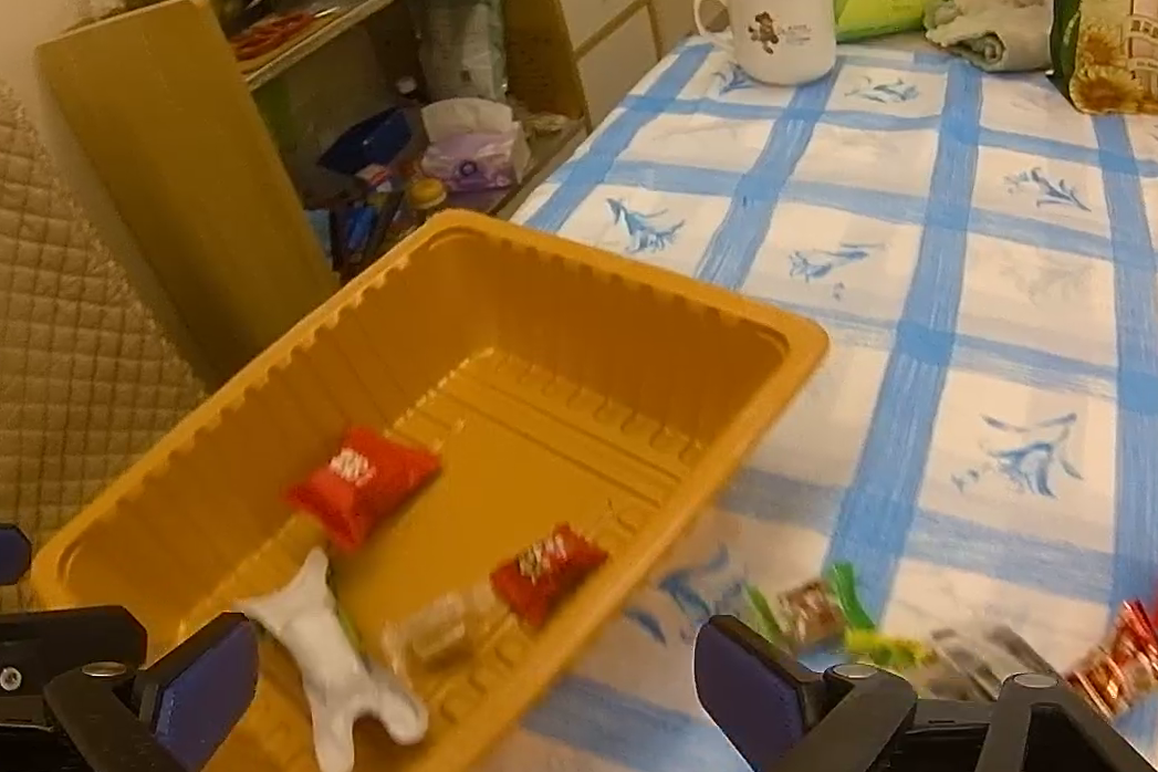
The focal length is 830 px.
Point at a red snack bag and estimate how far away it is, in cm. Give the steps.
Position in the image: (371, 475)
Endpoints: (336, 453), (394, 510)
Size in the image = √((394 − 336)² + (510 − 453)²) = 81 px
Real size ≈ 3.6 cm
Depth = focal length × real size / size in the image = 830 × 3.6 / 81 = 36.9 cm
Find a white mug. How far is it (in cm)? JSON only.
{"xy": [776, 0], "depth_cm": 50.8}
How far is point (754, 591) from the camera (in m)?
0.28
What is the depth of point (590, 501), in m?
0.35
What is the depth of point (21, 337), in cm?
82.2
